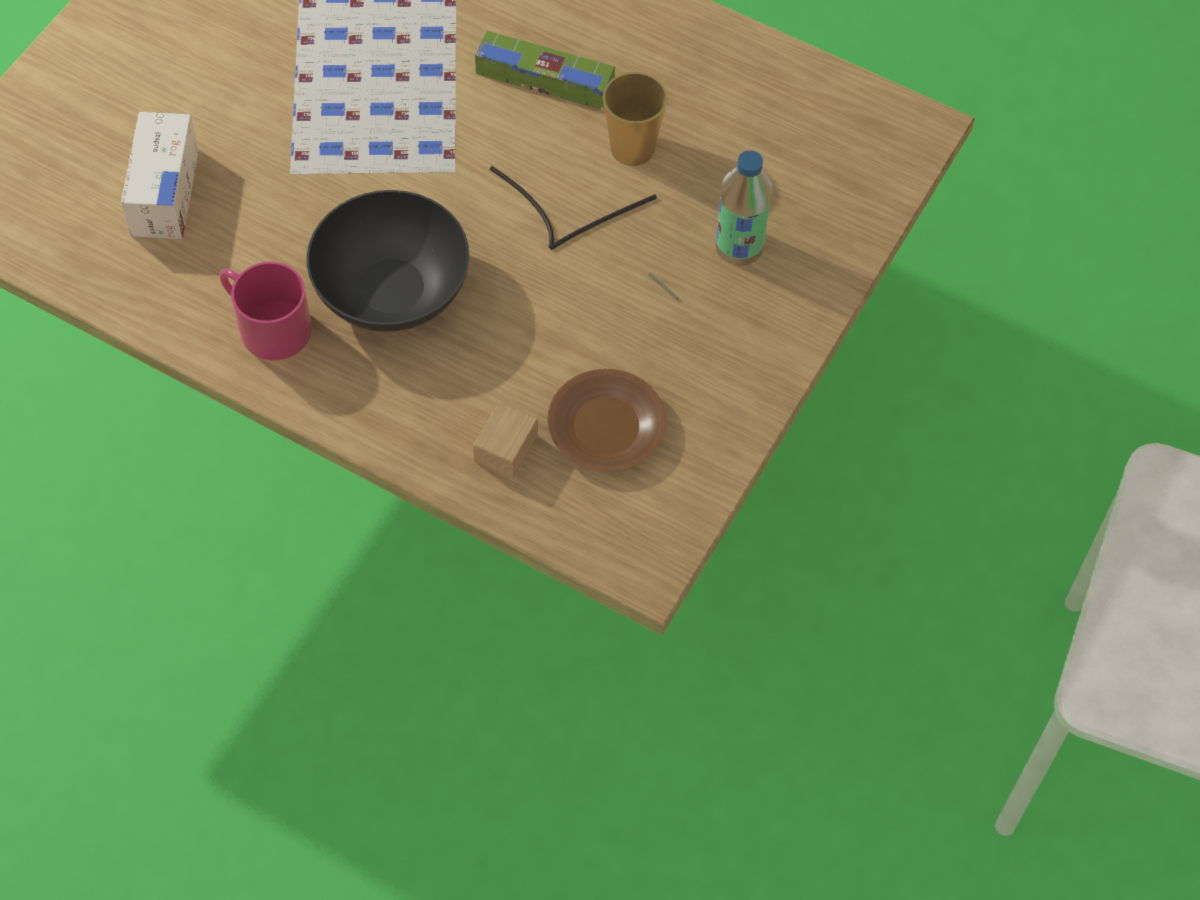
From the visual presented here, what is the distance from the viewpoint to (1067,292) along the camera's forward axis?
3543 mm

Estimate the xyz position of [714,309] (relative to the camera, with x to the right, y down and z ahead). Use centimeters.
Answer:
(14.1, -17.3, 265.8)

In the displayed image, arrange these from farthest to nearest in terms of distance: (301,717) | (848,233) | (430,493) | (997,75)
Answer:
(997,75) → (301,717) → (848,233) → (430,493)

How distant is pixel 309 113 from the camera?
279.5cm

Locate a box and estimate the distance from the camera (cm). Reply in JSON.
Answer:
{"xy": [543, 69], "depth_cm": 278.7}

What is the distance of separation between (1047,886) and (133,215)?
1561mm

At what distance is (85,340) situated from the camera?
346.5cm

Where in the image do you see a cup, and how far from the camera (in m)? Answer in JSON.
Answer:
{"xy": [634, 116], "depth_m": 2.764}

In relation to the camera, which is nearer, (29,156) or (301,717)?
(29,156)

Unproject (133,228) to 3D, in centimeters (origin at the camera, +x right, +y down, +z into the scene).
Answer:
(-58.0, -27.6, 268.0)

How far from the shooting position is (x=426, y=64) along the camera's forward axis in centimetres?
283.7

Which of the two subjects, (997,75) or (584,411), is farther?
(997,75)

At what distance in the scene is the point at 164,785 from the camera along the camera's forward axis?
10.171ft

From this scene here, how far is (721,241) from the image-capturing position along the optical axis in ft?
8.754

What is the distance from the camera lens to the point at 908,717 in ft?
10.404

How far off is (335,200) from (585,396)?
0.430 metres

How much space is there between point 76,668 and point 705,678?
931 millimetres

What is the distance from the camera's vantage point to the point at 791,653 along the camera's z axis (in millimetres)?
3218

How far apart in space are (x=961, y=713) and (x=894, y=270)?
30.95 inches
